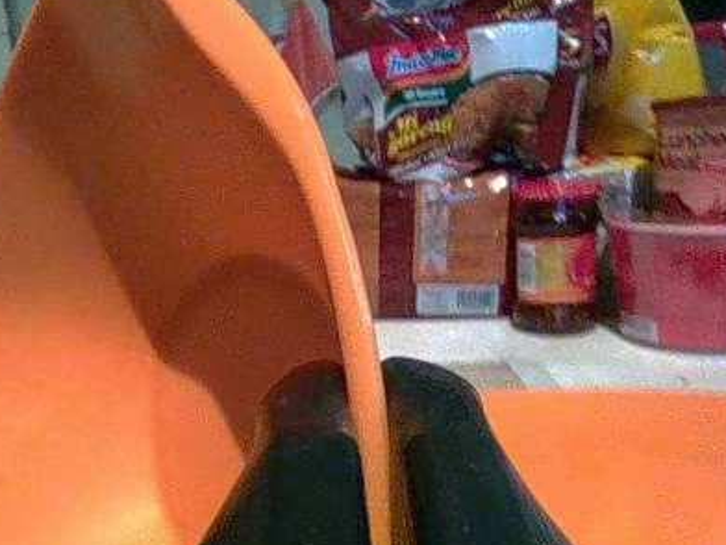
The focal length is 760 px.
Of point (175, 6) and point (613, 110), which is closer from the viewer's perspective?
point (175, 6)

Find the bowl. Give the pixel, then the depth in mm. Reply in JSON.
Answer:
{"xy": [132, 371], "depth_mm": 181}

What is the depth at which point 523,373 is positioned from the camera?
47.9cm

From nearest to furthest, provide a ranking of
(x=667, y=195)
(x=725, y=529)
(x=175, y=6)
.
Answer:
(x=175, y=6) → (x=725, y=529) → (x=667, y=195)

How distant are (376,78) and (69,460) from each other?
0.463m

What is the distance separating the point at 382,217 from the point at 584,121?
18.7 centimetres

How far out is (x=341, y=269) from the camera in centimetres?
7.7

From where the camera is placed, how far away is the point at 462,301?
60.9cm

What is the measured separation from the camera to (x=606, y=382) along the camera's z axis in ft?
1.513

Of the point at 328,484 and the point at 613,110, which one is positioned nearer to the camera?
the point at 328,484

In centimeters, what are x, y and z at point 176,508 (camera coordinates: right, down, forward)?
(-4.2, 5.4, 16.5)

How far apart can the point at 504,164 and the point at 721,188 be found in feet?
0.523

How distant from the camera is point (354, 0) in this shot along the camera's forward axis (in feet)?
1.987

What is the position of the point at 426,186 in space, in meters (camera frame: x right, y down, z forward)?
(0.048, -0.065, 0.591)

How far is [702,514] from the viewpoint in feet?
0.924

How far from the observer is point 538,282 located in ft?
1.825

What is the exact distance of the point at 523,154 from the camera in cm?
59.2

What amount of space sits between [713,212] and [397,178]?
222 mm
